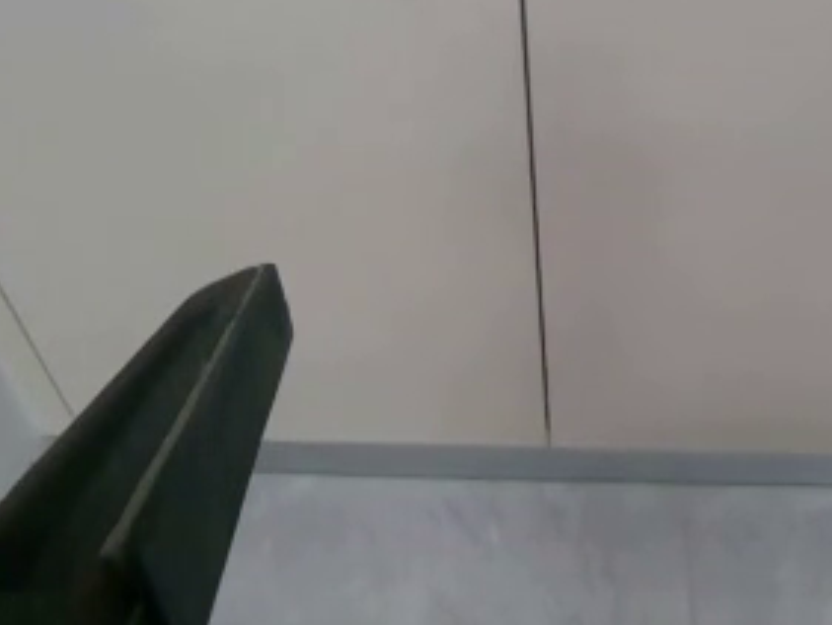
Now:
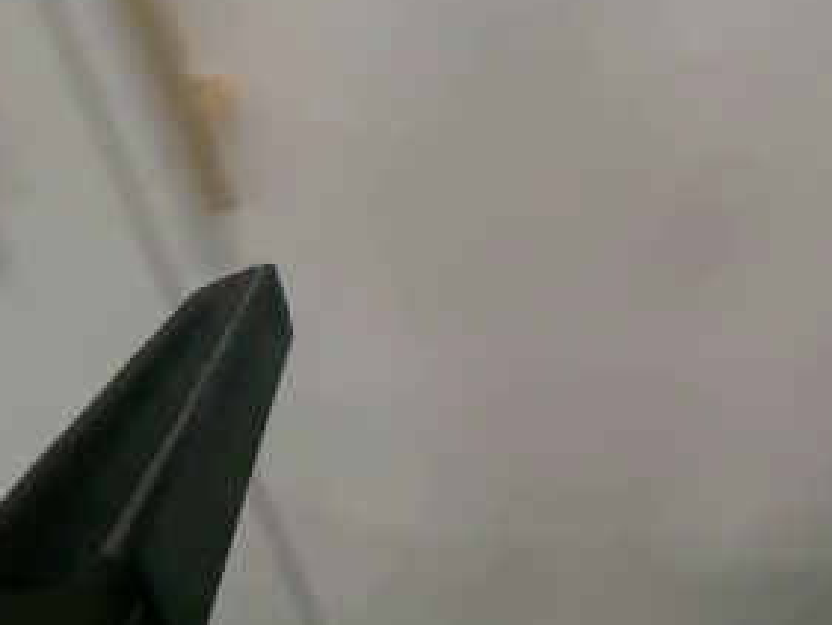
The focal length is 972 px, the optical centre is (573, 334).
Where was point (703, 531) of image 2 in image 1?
out of view
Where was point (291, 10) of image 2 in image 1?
out of view
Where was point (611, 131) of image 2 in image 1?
out of view
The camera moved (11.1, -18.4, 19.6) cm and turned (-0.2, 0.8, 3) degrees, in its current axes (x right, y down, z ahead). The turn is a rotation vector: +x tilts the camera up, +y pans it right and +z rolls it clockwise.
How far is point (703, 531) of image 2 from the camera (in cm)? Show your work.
Same point in image 1: out of view, so can't triangulate
Estimated depth ≈ 42.9 cm
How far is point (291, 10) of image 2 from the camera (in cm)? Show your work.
Same point in image 1: out of view, so can't triangulate
Estimated depth ≈ 25.3 cm
